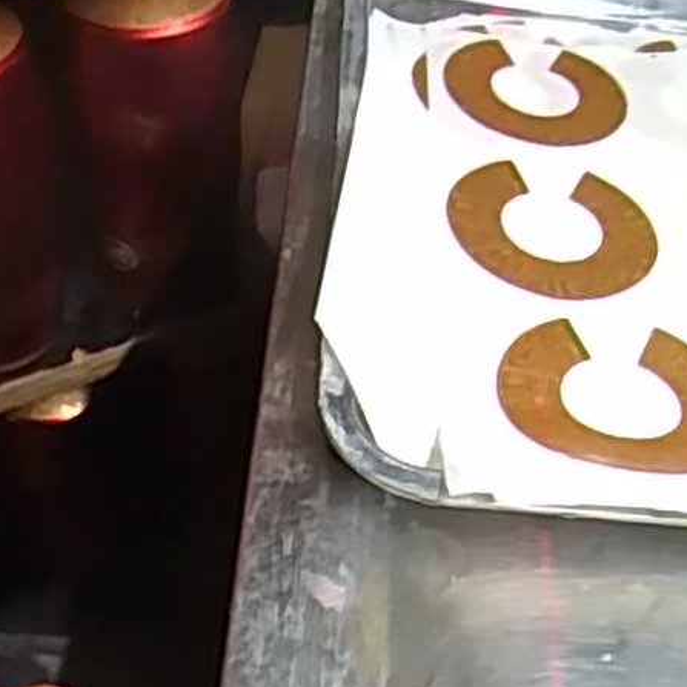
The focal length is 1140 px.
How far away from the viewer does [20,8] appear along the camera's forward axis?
1.584 feet

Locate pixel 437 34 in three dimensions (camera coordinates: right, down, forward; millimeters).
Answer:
(46, -150, 548)

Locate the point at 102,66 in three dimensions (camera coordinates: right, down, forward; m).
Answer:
(-0.104, -0.121, 0.498)

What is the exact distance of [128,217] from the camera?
552 mm

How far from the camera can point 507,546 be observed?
351 mm

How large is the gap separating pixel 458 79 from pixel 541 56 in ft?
0.176

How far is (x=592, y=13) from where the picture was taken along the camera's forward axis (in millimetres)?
574

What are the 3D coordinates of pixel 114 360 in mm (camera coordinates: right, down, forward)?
(-118, 9, 596)

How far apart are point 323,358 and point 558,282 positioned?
0.116 meters

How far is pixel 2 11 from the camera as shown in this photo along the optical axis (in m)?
0.480

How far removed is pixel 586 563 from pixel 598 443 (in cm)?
4.2

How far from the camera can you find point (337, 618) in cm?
32.1

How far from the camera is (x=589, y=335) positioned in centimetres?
41.2

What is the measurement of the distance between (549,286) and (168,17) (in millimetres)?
205

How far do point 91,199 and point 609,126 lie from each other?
242 millimetres

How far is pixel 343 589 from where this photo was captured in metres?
0.328

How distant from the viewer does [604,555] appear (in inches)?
13.82

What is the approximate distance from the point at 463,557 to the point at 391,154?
0.186 m
